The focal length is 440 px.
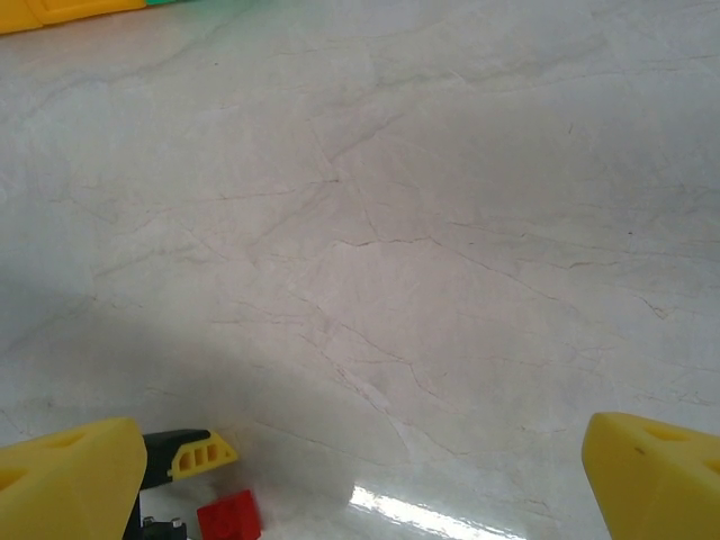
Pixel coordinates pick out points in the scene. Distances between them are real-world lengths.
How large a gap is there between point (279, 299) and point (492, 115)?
20.0 cm

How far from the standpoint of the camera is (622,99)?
28.1cm

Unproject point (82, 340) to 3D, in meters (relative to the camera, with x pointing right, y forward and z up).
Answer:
(-0.234, 0.377, -0.059)

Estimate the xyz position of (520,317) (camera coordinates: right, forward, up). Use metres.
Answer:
(0.105, 0.279, -0.029)

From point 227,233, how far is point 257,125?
9.2 centimetres

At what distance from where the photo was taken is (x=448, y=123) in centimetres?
31.2

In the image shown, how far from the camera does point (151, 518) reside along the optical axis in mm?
312

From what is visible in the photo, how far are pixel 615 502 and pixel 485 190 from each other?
239 mm

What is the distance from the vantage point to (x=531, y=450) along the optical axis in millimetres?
266

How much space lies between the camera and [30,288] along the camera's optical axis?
40.4 cm

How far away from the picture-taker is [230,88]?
0.373 m

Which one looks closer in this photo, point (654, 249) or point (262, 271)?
point (654, 249)

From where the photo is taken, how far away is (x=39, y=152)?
428 millimetres

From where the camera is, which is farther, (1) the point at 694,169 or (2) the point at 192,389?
(2) the point at 192,389

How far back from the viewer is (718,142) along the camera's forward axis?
26.2cm

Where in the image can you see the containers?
(68,9)

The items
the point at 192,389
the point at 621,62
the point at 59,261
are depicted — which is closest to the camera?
the point at 621,62

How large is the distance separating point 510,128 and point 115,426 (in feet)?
0.958
